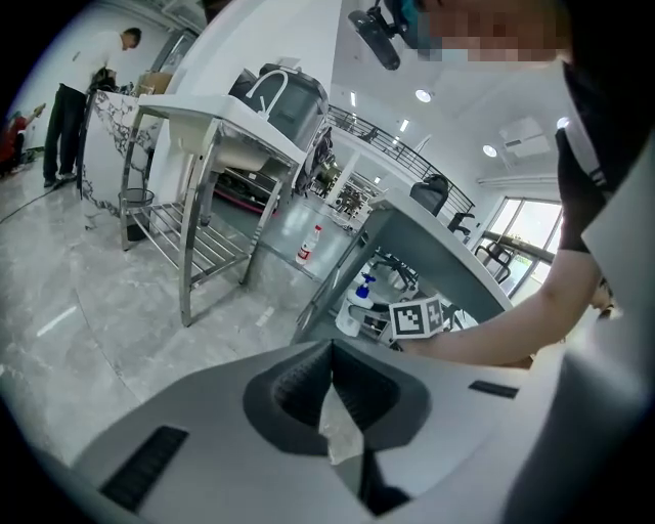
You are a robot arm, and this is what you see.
Prompt: Which sits closer to the camera, the surface at column 403, row 187 or the surface at column 341, row 233, in this frame?
Response: It's the surface at column 341, row 233.

Prompt: Compared to the surface at column 409, row 250, how much farther from the lens is the surface at column 301, row 204?
Response: by 2.08 m

Prompt: What's the z-distance of the surface at column 207, row 209 from the camera?
Response: About 0.59 m from the camera.

Prompt: Can you tell how far the surface at column 353, row 155 is from the camera?
Response: Close to 4.92 m.

Prompt: I'd like to know the distance between the surface at column 353, row 155 and the surface at column 301, row 204.
Response: Roughly 4.15 m.

Prompt: Distance of the surface at column 452, row 177 from the lens?
Response: Close to 4.55 m.

Prompt: How far do you reckon the surface at column 452, row 177 is from the surface at column 341, row 233?
Response: I get 5.98 m.

